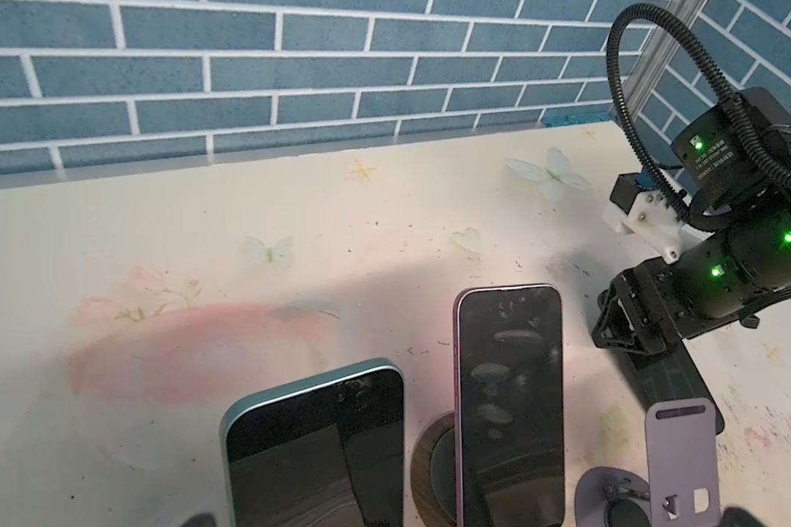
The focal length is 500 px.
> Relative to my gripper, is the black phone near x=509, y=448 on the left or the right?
right
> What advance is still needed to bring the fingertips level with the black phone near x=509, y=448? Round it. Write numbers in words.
fifteen centimetres
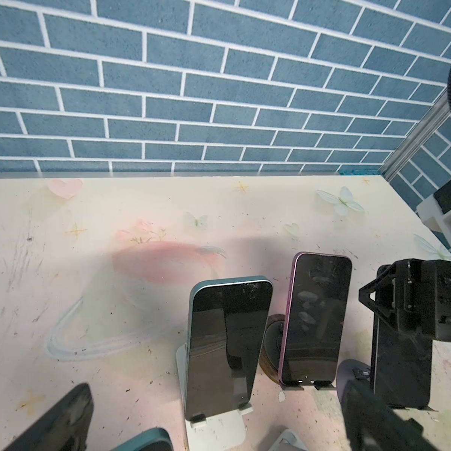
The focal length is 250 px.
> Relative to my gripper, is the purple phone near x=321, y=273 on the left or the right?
right
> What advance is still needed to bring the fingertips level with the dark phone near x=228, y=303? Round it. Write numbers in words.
ten centimetres
